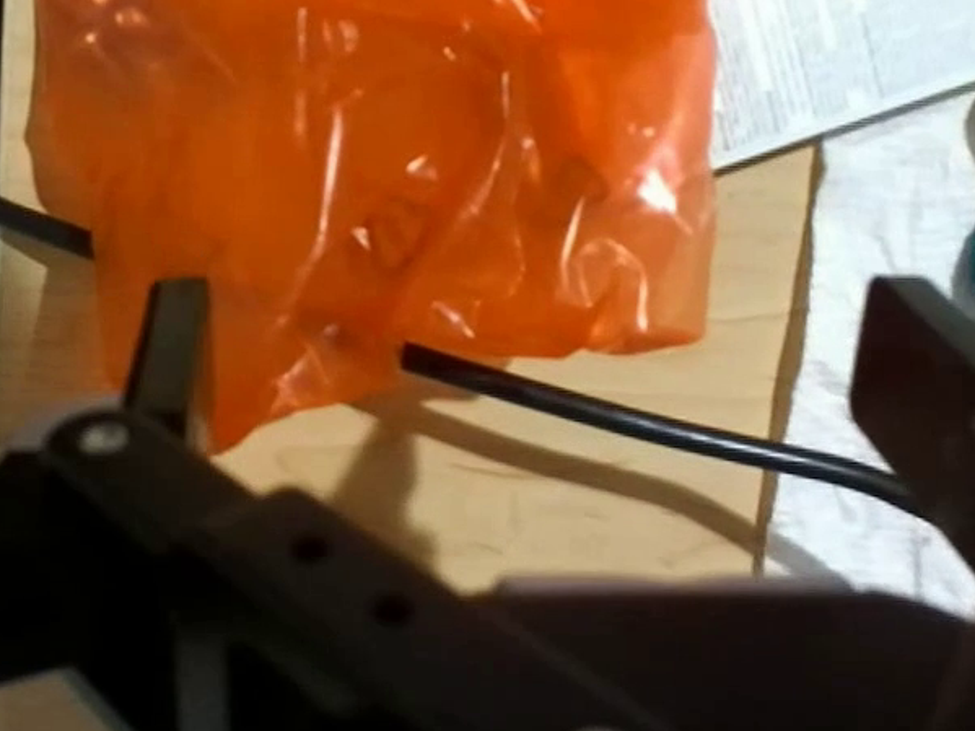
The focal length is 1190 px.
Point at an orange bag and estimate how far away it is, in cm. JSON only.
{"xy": [391, 157], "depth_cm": 23.2}
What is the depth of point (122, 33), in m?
0.26
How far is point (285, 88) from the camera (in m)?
0.24
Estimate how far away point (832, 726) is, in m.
0.08
